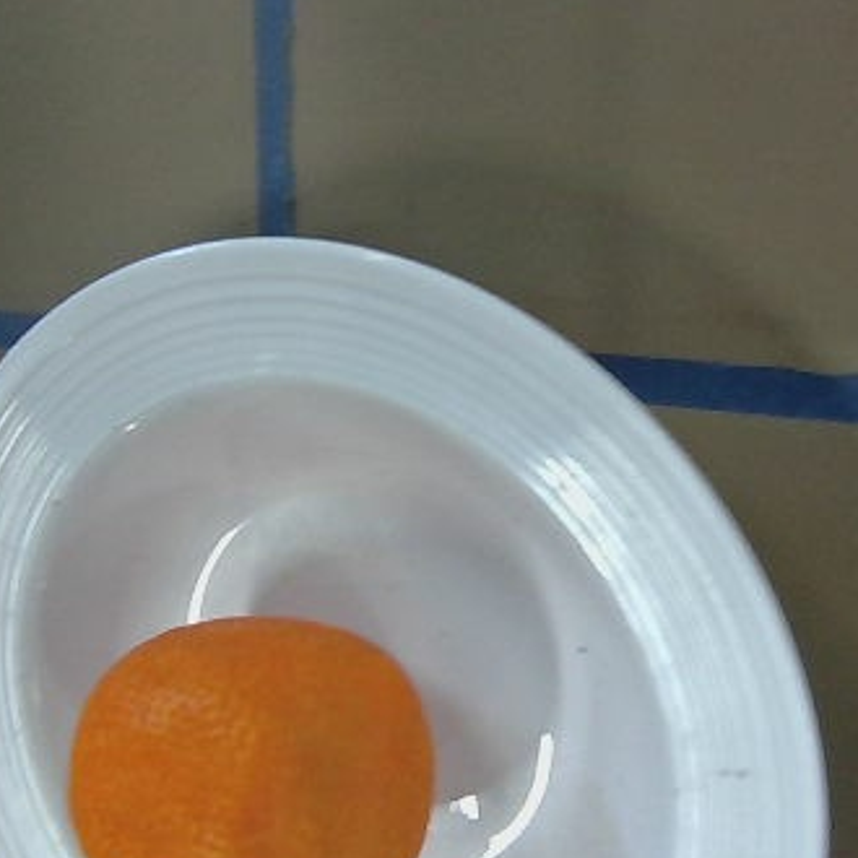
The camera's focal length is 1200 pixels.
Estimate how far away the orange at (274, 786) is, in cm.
24.9
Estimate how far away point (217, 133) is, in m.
0.282
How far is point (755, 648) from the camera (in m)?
0.223
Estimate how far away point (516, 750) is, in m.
0.278
